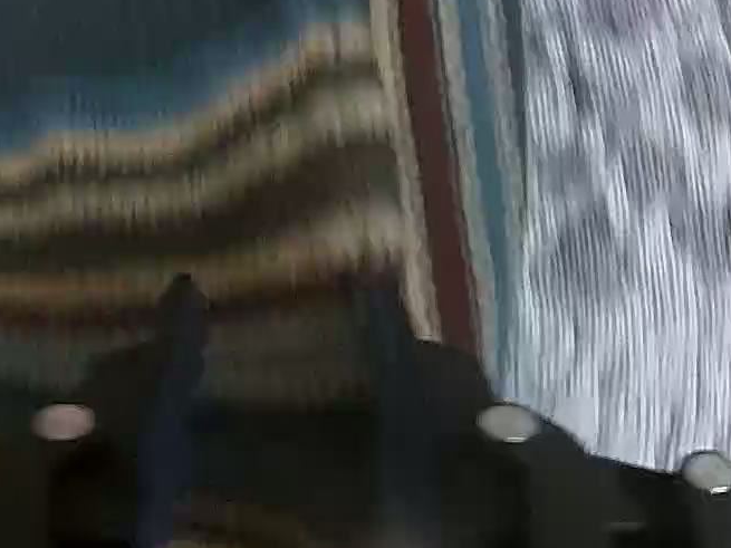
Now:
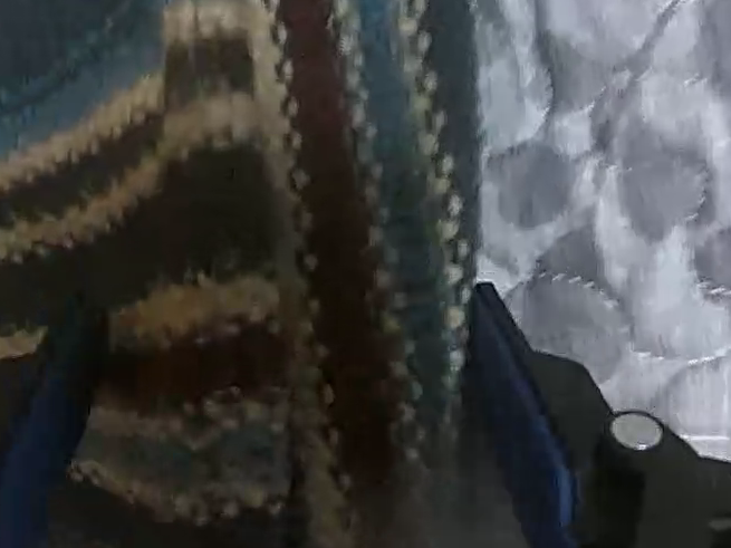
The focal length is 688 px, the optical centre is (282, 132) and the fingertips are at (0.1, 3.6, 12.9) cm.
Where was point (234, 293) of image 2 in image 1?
[363, 251]
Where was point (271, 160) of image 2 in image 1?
[397, 146]
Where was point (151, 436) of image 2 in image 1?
[273, 380]
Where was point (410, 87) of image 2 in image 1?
[498, 102]
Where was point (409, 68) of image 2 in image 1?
[498, 89]
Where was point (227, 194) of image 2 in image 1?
[358, 171]
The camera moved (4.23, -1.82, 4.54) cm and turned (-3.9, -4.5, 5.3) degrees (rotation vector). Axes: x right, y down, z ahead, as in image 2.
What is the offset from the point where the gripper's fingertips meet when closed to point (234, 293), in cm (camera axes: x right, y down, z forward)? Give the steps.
Same point in image 1: (363, 251)
Lens distortion: small
With the camera's turn undone = (363, 251) rotated by (3.9, 4.5, -5.3) degrees = (426, 194)
Parallax in x = 426 - 234 = 192 px
Pixels from centre = 426 - 282 = 144 px
Depth = (focal length * move right - pixels from centre * move ahead) / parallax = (688 * 4.23 - 144 * 4.54) / 192 = (2910.24 - 653.76) / 192 = 2256.48 / 192 = 11.8 cm
Right of the camera = (x - centre x) * depth / focal length = (234 - 282) * 11.8 / 688 = -0.8 cm
Down from the camera = (y - centre y) * depth / focal length = (293 - 132) * 11.8 / 688 = 2.8 cm
Offset = (right, down, depth) - fingertips = (-0.8, 2.8, 11.8) - (0.1, 3.6, 12.9) = (-0.9, -0.8, -1.1) cm
If I closed now, would that point be between the fingertips? maybe
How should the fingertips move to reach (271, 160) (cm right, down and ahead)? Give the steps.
Same point in image 1: (397, 146)
Lens distortion: small
With the camera's turn undone = (397, 146) rotated by (3.9, 4.5, -5.3) degrees = (452, 86)
Parallax in x = 452 - 271 = 181 px
Pixels from centre = 452 - 282 = 170 px
Depth = (focal length * move right - pixels from centre * move ahead) / parallax = (688 * 4.23 - 170 * 4.54) / 181 = (2910.24 - 771.8) / 181 = 2138.44 / 181 = 11.8 cm
Right of the camera = (x - centre x) * depth / focal length = (271 - 282) * 11.8 / 688 = -0.2 cm
Down from the camera = (y - centre y) * depth / focal length = (160 - 132) * 11.8 / 688 = 0.5 cm
Offset = (right, down, depth) - fingertips = (-0.2, 0.5, 11.8) - (0.1, 3.6, 12.9) = (-0.3, -3.1, -1.1) cm
If I closed now, would that point be between the fingertips? no
